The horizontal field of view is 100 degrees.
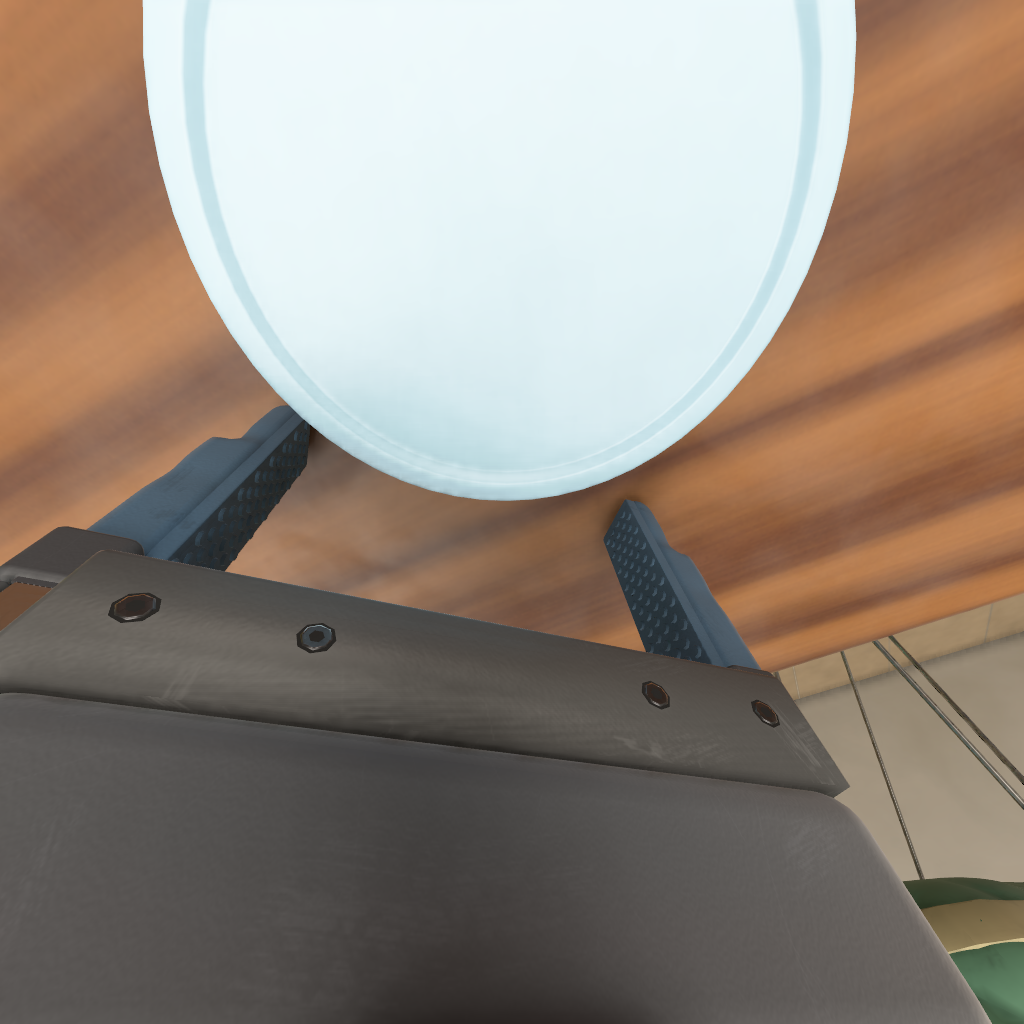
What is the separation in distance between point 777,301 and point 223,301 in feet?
0.314

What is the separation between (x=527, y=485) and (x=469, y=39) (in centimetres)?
6.9

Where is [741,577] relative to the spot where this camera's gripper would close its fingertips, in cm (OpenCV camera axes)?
(11.5, 4.0, 3.8)

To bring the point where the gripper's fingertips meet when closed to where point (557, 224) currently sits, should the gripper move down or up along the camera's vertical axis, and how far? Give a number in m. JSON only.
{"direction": "up", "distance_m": 0.036}

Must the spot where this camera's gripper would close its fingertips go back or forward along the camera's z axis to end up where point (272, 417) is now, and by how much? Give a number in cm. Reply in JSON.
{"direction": "back", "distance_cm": 2.9}

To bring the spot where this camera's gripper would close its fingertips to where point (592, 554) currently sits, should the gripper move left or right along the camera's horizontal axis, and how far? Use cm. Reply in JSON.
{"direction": "right", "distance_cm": 4.7}

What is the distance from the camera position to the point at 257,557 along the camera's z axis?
0.556 ft

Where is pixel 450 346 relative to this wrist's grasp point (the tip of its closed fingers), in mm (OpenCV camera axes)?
(2, -20, -73)

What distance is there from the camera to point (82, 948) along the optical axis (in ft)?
0.097

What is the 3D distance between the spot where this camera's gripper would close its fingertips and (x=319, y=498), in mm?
57

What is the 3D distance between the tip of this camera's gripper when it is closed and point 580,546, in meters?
0.054

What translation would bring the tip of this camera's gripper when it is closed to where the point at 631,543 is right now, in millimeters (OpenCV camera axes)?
(55, 21, -6)

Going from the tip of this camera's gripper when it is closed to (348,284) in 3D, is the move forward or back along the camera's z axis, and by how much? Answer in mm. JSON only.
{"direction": "back", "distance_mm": 79}

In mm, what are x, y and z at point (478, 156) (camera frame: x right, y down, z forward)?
(-5, -54, 64)

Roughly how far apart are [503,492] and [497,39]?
7.0 centimetres

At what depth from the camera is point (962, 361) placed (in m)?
0.141

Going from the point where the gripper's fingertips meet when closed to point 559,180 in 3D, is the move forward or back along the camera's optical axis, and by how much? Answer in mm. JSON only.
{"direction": "back", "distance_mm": 85}

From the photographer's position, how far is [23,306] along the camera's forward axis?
118 millimetres

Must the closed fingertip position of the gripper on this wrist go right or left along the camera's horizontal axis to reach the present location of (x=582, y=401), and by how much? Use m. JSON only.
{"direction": "right", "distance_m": 0.028}

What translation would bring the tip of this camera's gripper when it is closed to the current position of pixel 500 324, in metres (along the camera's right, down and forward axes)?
(0.012, -0.023, -0.074)
